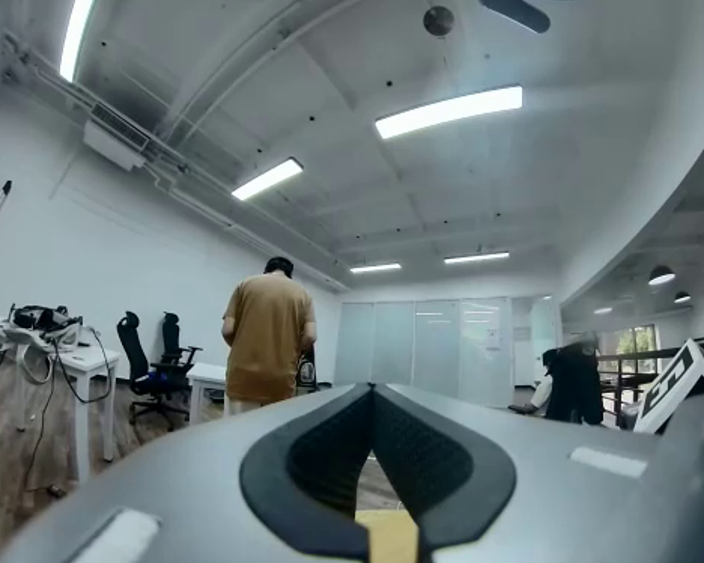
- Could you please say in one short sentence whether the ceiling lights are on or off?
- The ceiling lights are on.
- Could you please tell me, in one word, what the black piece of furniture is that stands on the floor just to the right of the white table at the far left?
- Chair
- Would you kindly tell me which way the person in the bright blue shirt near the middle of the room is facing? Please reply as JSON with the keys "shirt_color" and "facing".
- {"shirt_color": "tan, not bright blue", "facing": "away from the camera"}
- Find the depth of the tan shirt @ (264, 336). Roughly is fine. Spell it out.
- Four feet
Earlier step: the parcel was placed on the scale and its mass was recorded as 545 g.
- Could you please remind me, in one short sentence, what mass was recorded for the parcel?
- The parcel's recorded mass was 545 g.
